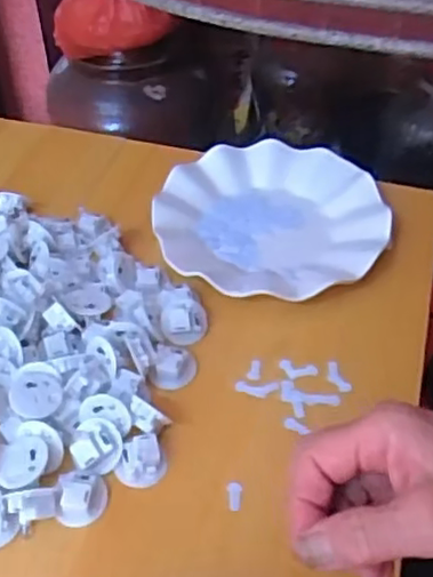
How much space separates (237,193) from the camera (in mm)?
632

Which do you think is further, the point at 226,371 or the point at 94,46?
the point at 94,46

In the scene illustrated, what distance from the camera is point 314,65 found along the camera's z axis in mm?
1257

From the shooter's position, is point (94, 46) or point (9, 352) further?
point (94, 46)

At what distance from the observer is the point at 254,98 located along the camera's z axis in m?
1.401

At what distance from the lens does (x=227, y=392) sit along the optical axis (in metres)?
0.496

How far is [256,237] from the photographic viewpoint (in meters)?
0.595

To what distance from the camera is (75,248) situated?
0.577 m

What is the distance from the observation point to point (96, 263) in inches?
22.54

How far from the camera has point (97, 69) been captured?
1139mm

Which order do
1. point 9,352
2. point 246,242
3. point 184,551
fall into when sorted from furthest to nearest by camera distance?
1. point 246,242
2. point 9,352
3. point 184,551

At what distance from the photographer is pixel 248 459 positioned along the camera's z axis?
46.2 cm

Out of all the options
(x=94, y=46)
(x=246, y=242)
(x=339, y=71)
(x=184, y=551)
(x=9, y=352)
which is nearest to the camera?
(x=184, y=551)

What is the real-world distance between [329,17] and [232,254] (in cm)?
32.5

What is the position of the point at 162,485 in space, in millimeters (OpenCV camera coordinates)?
(-33, 115, 449)

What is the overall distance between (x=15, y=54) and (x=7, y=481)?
41.88 inches

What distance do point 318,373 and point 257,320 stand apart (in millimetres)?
61

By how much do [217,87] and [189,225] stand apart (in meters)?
0.882

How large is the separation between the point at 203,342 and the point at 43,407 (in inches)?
4.83

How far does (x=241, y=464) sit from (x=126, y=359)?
10.3cm

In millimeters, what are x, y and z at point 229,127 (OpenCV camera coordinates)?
(26, -329, 1452)

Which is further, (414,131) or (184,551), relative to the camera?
(414,131)

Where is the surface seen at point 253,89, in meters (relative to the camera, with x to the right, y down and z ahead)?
(0.073, -0.392, 1.393)
